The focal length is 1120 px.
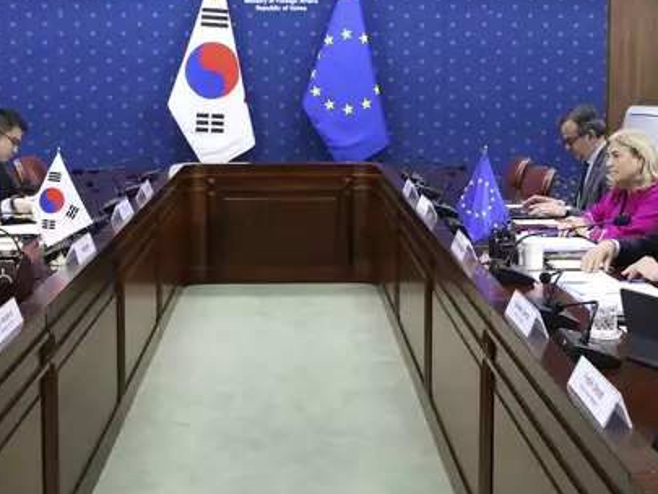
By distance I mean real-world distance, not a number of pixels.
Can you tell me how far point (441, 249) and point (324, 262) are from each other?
3.23 m

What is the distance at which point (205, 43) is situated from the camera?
774cm

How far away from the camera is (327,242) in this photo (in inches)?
276

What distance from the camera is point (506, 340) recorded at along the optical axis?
8.58ft

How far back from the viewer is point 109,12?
7.87m

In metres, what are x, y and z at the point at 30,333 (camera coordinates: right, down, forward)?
(-0.68, 0.20, 2.55)

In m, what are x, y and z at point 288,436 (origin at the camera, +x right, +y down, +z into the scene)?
(-0.15, 0.70, 4.16)

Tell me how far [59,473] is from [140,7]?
5.51 metres

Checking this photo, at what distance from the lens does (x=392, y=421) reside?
14.2 feet

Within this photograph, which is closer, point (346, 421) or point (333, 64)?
point (346, 421)

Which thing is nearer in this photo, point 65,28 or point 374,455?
point 374,455

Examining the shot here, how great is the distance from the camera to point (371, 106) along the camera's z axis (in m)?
7.89

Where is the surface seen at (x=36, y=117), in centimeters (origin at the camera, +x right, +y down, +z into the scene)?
(-208, -92, 791)

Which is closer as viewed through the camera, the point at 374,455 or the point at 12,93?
the point at 374,455

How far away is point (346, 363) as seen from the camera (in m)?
5.16

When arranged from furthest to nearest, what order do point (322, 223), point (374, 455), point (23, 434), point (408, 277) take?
1. point (322, 223)
2. point (408, 277)
3. point (374, 455)
4. point (23, 434)

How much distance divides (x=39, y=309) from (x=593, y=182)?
3506mm

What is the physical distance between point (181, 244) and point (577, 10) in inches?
134

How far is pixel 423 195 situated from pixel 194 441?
160 centimetres

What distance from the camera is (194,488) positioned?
12.0 ft

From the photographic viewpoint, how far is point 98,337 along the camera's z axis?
3616 millimetres

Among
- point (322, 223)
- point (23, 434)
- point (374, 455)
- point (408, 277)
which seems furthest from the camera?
point (322, 223)

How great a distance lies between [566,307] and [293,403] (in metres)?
1.88
